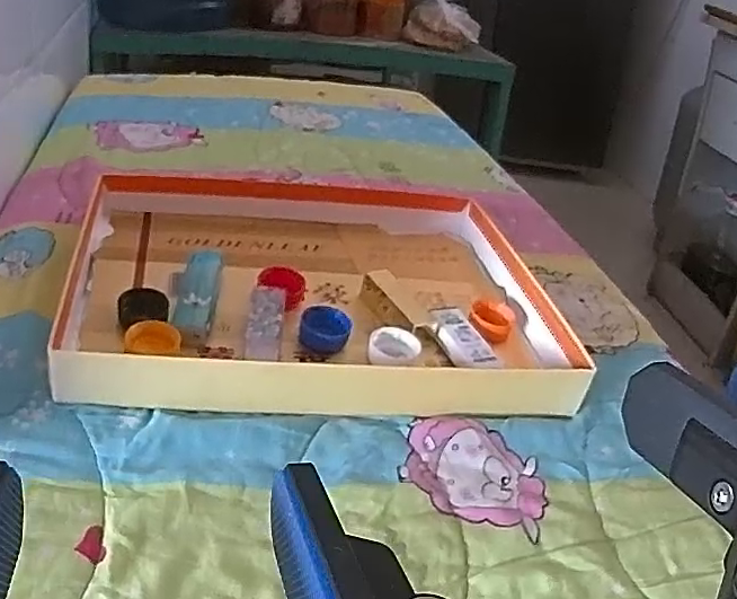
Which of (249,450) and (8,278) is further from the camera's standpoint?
(8,278)

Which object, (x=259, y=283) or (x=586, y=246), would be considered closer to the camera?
(x=259, y=283)

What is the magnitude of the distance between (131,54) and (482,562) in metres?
1.142

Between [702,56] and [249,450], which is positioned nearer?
[249,450]

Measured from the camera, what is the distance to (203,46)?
1.151 m

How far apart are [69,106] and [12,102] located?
0.206 meters

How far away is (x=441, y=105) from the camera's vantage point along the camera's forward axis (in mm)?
2637

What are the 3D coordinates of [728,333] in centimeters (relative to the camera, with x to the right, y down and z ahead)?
(85.8, 7.4, 147.3)

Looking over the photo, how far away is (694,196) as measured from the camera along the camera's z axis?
1.662 meters

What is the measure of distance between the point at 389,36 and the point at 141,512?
3.968ft

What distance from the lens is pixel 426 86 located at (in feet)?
8.653

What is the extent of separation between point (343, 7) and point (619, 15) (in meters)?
1.462

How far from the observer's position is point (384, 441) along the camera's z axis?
352mm

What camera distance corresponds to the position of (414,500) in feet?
1.052

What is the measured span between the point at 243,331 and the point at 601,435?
0.223 meters

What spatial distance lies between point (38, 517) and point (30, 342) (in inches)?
5.10

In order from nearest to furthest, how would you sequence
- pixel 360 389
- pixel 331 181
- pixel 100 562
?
pixel 100 562 < pixel 360 389 < pixel 331 181

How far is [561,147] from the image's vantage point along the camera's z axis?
246.9 cm

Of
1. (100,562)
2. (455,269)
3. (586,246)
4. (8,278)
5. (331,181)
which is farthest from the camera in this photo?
(586,246)

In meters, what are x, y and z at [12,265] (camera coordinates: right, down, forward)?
(-0.234, -0.023, 0.418)

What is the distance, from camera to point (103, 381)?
319 millimetres

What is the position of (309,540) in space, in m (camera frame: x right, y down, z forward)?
(-0.007, 0.036, 0.100)

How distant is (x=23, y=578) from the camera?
0.232 meters
